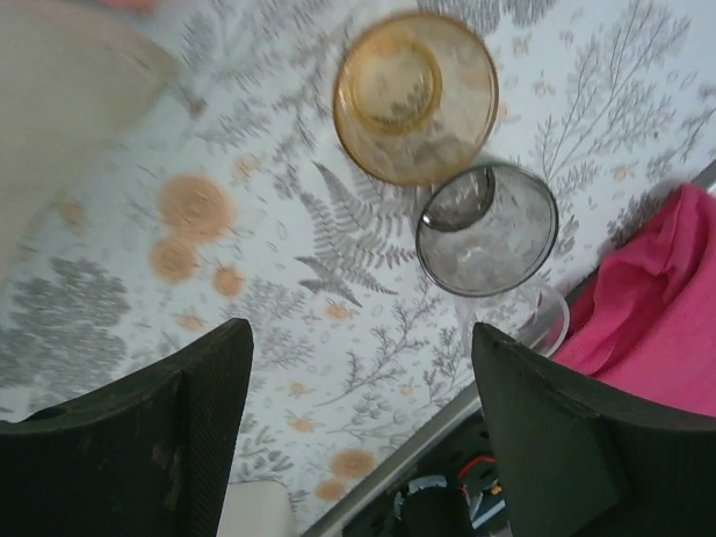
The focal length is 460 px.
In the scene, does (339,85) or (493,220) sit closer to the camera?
(339,85)

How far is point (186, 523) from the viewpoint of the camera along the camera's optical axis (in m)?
0.09

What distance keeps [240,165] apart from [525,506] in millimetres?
243

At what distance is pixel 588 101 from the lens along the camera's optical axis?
27.9cm

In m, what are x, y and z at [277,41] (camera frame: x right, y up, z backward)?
(-0.045, 0.127, -0.252)

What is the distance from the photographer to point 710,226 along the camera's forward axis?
284mm

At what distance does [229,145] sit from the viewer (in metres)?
0.28

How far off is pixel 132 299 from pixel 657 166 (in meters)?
0.37

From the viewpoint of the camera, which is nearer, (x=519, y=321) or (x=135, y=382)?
(x=135, y=382)

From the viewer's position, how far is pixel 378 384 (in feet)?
1.22

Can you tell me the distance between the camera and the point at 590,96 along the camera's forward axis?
27.8cm

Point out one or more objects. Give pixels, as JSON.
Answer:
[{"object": "grey glass", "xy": [485, 229]}, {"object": "amber glass", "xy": [416, 96]}]

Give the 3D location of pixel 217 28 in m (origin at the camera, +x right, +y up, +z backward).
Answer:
(-0.077, 0.131, -0.247)

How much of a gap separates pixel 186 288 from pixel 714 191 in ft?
1.23

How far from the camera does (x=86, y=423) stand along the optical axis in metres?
0.06

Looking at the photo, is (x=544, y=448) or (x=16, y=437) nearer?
(x=16, y=437)

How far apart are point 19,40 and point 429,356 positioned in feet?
1.01

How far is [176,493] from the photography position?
3.44 inches
